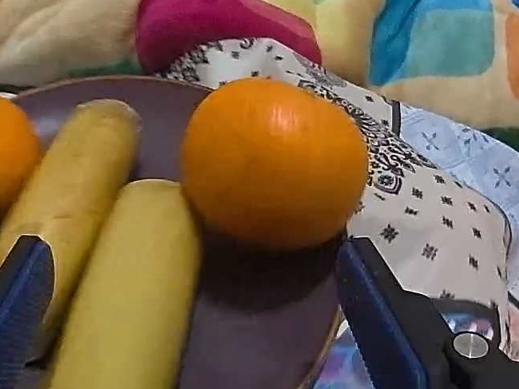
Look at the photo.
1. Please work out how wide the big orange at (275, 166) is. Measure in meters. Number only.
0.064
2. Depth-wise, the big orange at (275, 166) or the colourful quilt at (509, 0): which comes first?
big orange
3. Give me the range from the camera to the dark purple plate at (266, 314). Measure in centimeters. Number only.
16.5
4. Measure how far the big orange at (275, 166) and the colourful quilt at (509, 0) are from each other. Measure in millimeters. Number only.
422
